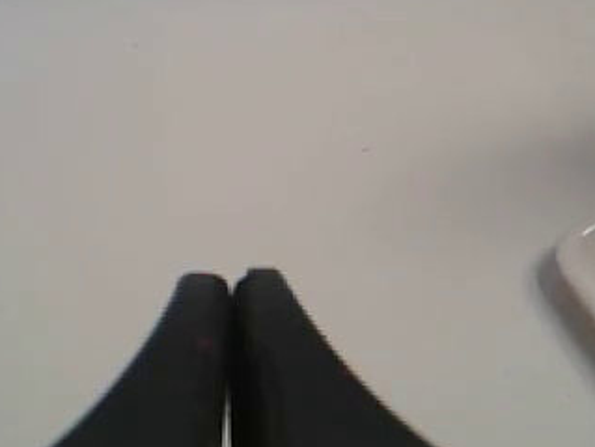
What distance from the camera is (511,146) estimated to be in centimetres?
46.9

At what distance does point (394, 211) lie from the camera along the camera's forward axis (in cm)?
43.4

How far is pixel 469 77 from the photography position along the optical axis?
528 mm

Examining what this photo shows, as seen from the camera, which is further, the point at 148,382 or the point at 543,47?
the point at 543,47

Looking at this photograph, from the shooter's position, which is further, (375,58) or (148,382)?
(375,58)

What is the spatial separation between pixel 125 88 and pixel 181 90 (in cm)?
3.6

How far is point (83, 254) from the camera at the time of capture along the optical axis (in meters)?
0.43

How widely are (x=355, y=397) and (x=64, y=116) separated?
46.9 centimetres

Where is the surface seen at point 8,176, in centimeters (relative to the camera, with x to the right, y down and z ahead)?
(-15.6, -2.5, 48.5)

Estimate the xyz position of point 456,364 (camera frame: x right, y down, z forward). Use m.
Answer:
(0.059, 0.052, 0.359)

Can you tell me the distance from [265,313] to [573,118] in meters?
0.41

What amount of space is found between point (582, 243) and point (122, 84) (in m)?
0.29

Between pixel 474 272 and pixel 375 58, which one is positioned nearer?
pixel 474 272

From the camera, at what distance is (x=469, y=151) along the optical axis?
18.46 inches

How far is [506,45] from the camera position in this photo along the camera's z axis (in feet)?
1.82

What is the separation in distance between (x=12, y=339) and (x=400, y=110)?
23.9 centimetres

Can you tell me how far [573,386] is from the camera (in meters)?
0.35

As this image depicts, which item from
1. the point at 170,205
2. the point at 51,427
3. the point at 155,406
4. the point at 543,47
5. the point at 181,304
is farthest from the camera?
the point at 543,47

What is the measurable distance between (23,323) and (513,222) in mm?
220

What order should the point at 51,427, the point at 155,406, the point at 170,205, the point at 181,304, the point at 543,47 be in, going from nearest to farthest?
1. the point at 155,406
2. the point at 181,304
3. the point at 51,427
4. the point at 170,205
5. the point at 543,47

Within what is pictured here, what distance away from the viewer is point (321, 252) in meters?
0.41

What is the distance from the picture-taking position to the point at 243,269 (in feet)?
1.34

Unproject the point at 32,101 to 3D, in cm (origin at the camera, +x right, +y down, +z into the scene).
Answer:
(-16.2, -7.4, 54.8)
